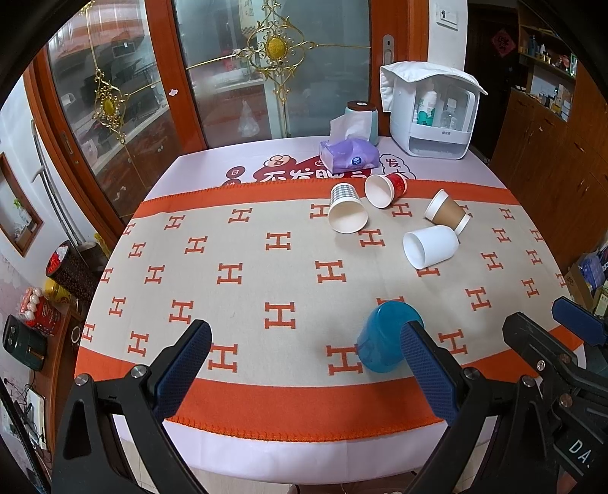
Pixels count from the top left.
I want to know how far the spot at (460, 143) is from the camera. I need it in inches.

around 22 in

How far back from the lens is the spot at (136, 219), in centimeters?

around 53 cm

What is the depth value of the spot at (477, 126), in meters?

around 2.10 m

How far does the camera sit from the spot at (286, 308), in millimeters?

around 354 mm

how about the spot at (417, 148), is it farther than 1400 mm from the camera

no

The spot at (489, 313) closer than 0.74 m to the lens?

yes

